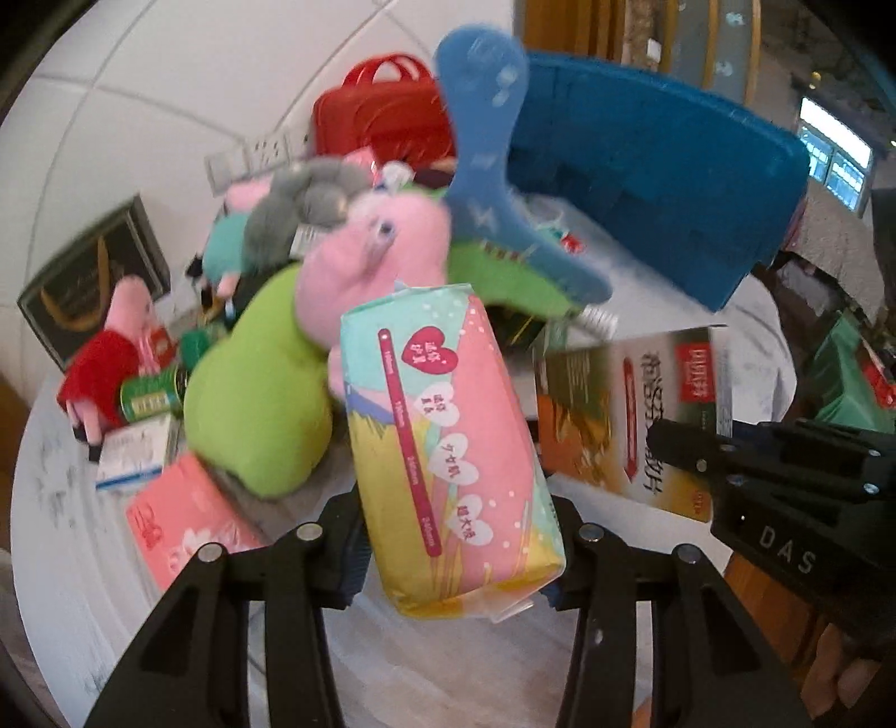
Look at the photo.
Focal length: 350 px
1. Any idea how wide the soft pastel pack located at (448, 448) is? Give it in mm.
44 mm or so.
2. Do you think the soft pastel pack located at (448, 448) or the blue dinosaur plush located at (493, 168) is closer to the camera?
It's the soft pastel pack.
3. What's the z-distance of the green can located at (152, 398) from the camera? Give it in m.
Close to 0.248 m.
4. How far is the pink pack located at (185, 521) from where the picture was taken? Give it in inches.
The depth is 6.8 in.
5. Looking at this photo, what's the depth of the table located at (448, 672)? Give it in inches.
I'd say 6.3 in.
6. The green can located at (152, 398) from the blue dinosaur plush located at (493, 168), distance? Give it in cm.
About 36.2 cm.
